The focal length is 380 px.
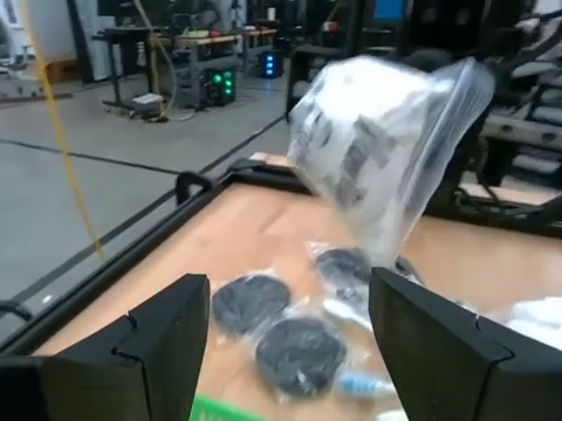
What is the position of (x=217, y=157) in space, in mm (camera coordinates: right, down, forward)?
(-565, -466, 3303)

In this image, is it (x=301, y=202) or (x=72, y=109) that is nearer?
(x=301, y=202)

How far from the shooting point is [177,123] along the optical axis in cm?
422.9

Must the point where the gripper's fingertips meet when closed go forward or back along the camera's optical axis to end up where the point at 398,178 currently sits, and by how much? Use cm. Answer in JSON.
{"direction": "forward", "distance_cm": 4.3}

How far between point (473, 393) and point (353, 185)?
0.356 ft

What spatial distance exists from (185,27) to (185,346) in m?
5.40

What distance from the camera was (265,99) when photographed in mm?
5239

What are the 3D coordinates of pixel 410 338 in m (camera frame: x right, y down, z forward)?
(0.028, 0.028, 0.084)

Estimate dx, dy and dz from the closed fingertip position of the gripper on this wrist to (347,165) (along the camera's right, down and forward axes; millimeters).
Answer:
(26, -39, 54)

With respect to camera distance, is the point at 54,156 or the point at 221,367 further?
the point at 54,156

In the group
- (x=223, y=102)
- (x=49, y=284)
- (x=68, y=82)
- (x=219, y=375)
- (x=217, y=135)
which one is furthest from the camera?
(x=68, y=82)

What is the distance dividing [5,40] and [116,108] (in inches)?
91.66

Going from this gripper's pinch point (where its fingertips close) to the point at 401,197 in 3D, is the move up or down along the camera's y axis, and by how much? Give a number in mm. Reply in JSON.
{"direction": "up", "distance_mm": 25}

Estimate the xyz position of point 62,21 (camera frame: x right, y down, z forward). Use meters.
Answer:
(-3.134, -2.715, 5.197)

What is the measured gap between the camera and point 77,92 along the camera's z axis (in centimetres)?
530.0

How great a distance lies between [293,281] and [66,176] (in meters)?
2.99

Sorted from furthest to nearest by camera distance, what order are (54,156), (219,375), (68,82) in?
(68,82)
(54,156)
(219,375)

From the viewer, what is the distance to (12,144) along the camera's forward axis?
11.403 ft

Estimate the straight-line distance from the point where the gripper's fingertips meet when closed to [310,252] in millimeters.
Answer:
419

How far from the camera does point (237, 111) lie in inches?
188.58

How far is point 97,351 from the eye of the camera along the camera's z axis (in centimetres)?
5.8

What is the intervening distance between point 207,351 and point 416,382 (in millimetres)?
313

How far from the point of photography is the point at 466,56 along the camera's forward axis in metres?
0.24

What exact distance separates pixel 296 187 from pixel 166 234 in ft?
0.85

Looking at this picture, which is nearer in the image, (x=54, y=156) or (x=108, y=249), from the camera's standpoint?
(x=108, y=249)

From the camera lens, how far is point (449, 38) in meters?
0.24

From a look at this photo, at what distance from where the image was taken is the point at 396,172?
0.500 ft
